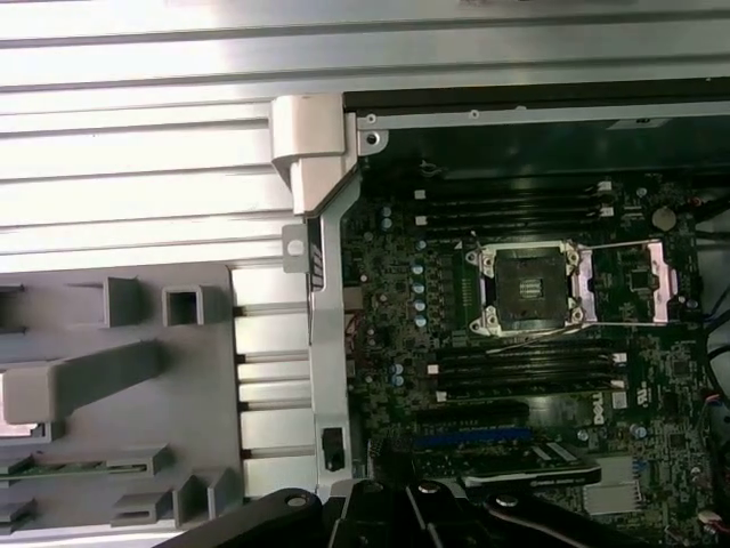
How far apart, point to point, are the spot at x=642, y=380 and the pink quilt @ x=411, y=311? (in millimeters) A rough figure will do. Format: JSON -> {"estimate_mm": null}
Quick one: depth of the spot at x=431, y=129? (in millimeters) A rough figure will do. Format: JSON -> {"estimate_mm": 221}
Roughly how far is the spot at x=495, y=340 from the spot at x=427, y=296 in the actual scene? (in millimeters) A rough figure will do. Format: JSON -> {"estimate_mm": 66}
